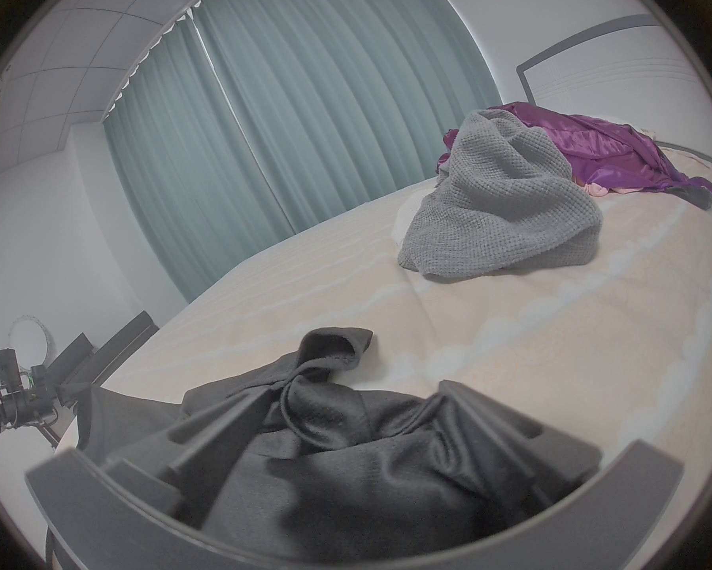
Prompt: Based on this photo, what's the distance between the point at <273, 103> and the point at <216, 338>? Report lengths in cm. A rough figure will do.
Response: 152 centimetres

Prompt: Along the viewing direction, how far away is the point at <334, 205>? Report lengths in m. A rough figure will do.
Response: 1.33 metres

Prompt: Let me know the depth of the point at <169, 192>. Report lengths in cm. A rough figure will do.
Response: 135 centimetres

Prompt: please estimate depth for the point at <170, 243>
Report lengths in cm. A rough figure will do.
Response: 160 centimetres

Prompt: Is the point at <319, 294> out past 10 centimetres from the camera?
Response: yes

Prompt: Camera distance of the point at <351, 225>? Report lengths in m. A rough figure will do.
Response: 0.57 metres

